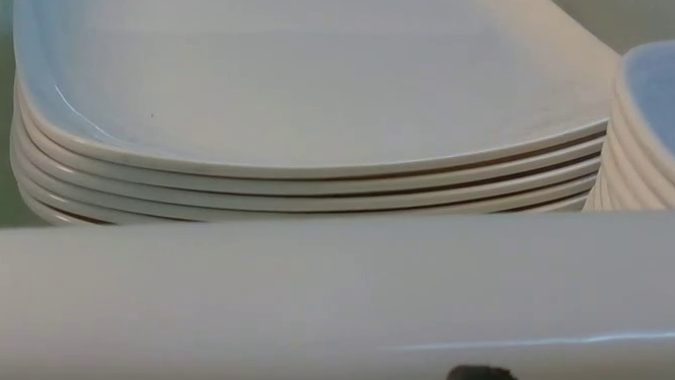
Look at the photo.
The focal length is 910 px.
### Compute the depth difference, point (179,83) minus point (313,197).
It's 5.6 cm farther away.

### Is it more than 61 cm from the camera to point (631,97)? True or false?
False.

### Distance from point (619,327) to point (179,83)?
Approximately 26.2 cm.

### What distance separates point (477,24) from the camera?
Approximately 41.2 cm.

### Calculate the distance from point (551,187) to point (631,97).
roughly 4.9 cm

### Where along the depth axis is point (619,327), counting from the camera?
Depth: 12.1 cm.

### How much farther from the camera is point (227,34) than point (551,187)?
Point (227,34) is 8.2 cm farther back.

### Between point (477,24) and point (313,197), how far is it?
15.2 cm

